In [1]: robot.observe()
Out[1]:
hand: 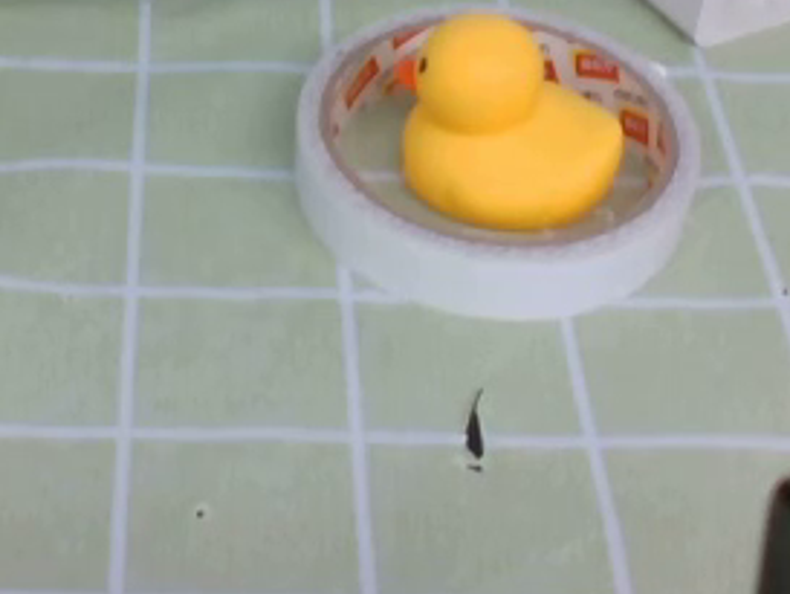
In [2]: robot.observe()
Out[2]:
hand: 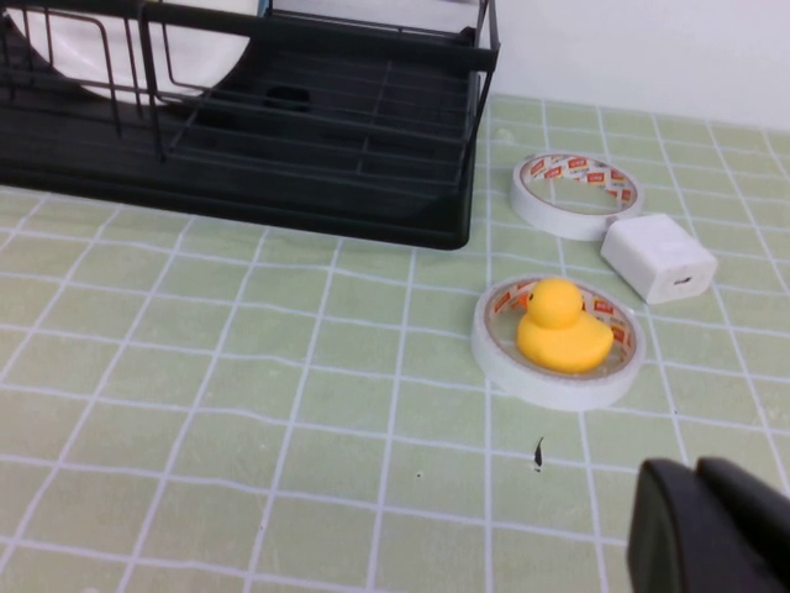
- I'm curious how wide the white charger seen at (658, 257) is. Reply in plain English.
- Probably around 6.8 centimetres.
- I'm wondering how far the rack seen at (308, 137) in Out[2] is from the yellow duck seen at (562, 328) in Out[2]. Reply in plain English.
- Close to 23.4 centimetres.
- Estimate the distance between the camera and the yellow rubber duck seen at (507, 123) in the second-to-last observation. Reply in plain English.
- Somewhere near 40.7 centimetres.
